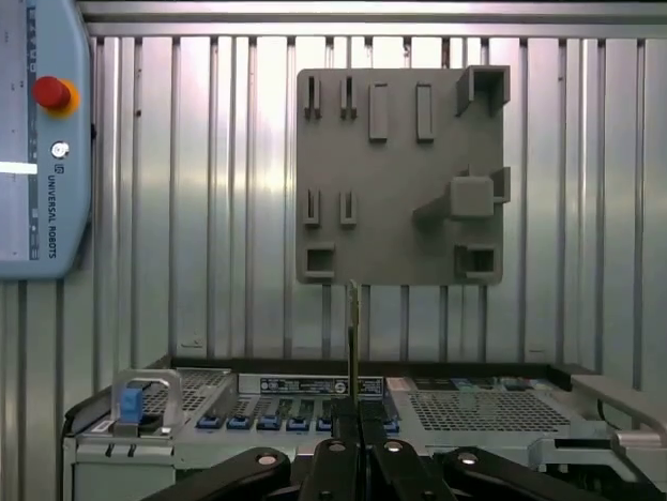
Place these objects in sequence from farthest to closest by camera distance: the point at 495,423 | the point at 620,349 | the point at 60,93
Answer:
1. the point at 620,349
2. the point at 60,93
3. the point at 495,423

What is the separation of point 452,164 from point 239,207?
0.220m

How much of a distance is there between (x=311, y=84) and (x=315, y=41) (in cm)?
5.9

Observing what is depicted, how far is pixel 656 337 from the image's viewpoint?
429 mm

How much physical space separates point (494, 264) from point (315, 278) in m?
0.170

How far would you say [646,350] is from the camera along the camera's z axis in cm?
42.9

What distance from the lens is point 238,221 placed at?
435mm

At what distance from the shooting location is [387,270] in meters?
0.428

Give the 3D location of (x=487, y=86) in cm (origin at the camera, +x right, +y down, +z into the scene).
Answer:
(15.2, -16.2, 41.9)

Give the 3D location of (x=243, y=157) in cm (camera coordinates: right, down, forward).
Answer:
(-9.2, -9.5, 43.6)

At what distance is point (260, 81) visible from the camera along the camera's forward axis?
0.437 m

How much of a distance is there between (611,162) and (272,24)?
0.377 metres

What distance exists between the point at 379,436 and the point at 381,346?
1.026 ft

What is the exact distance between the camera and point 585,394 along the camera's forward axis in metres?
0.352

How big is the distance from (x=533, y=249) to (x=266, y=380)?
300 mm

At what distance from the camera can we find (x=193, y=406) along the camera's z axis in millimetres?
324

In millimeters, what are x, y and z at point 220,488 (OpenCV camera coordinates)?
(-25, 52, 90)

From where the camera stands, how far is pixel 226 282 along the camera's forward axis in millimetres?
434

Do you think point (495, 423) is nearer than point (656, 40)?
Yes

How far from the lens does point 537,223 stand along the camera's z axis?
1.421 feet

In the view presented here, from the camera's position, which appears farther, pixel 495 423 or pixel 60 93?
pixel 60 93

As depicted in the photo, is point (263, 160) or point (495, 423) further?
point (263, 160)

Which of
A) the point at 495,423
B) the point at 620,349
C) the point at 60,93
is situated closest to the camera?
the point at 495,423
